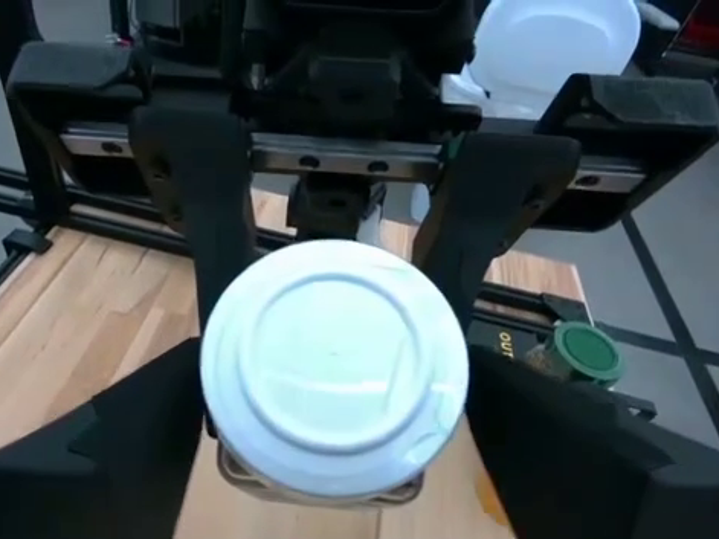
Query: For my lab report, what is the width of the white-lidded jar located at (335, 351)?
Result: 4.4 cm
